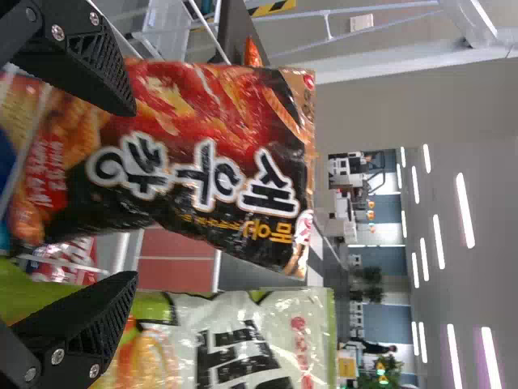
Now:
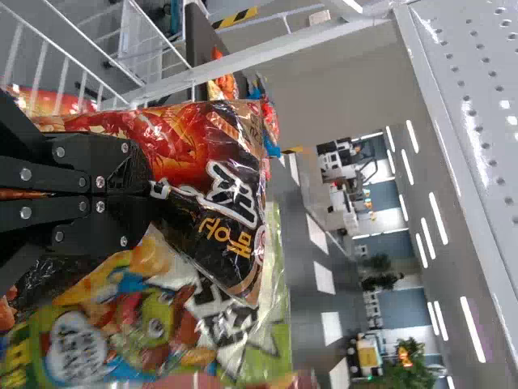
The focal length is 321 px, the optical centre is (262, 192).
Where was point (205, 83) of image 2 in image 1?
hidden
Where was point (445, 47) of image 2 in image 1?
out of view
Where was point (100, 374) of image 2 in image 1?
out of view
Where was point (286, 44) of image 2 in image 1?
[372, 63]
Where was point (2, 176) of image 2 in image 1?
moved
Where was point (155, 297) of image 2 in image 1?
out of view
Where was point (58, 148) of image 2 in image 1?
out of view
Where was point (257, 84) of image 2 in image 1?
hidden
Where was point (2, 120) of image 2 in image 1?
moved
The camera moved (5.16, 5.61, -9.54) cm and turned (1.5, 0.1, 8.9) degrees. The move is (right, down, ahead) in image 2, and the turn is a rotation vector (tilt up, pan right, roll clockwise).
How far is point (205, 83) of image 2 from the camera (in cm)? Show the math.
Same point in image 1: hidden, so can't triangulate
Depth by eye ≈ 111.8 cm
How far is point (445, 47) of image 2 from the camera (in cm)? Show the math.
Same point in image 1: out of view, so can't triangulate
Depth by eye ≈ 31.5 cm
